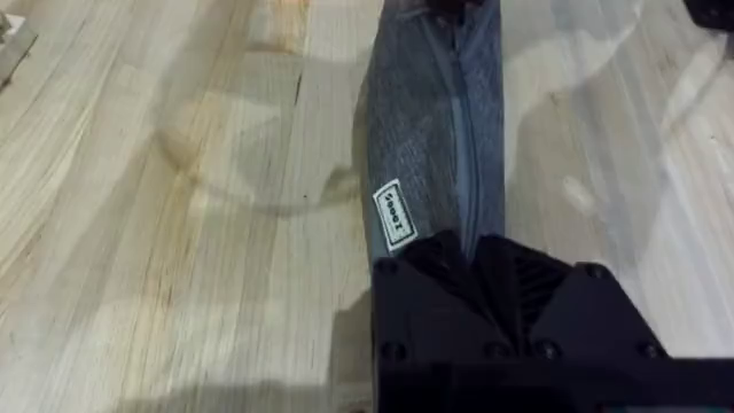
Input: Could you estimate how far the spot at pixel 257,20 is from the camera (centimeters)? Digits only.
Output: 34.7
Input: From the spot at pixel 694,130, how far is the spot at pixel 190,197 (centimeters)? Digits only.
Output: 40.5
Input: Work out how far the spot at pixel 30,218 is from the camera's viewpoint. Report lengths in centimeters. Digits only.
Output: 25.1
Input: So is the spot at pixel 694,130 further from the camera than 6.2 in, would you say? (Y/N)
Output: Y
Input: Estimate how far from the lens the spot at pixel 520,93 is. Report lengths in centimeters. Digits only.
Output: 34.7
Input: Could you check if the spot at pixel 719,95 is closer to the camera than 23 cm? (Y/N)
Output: N
